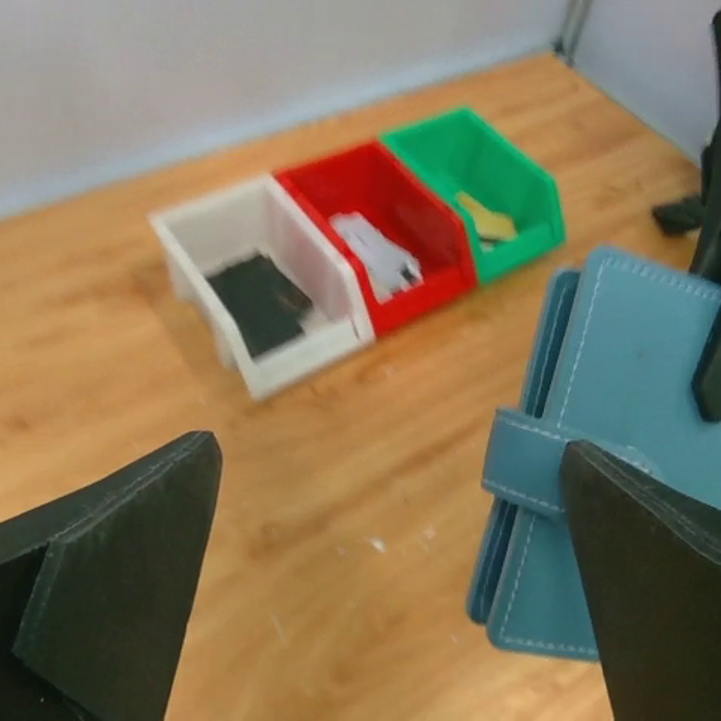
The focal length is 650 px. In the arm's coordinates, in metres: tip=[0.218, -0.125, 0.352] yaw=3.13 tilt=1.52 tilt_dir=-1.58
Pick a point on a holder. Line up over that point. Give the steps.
Holder: pixel (639, 406)
Going straight down, the gripper lands at: (342, 708)
Error right in the picture ~ 0.065 m
Error up in the picture ~ 0.017 m
Picture right, in the arm's axes = (cos(yaw), sin(yaw)) = (cos(3.13), sin(3.13)) = (-1.000, 0.012)
Picture up, in the arm's axes = (-sin(yaw), cos(yaw)) = (-0.012, -1.000)
Move = error right * picture right + error up * picture up = 0.065 * (-1.000, 0.012) + 0.017 * (-0.012, -1.000) = (-0.065, -0.016) m
New position = tip + move = (0.218, -0.125) + (-0.065, -0.016) = (0.153, -0.141) m
Length of the move = sqrt((-0.065)**2 + (-0.016)**2) = 0.067 m
Already lined up (within 0.02 m)? 0.067 >= 0.02, so no
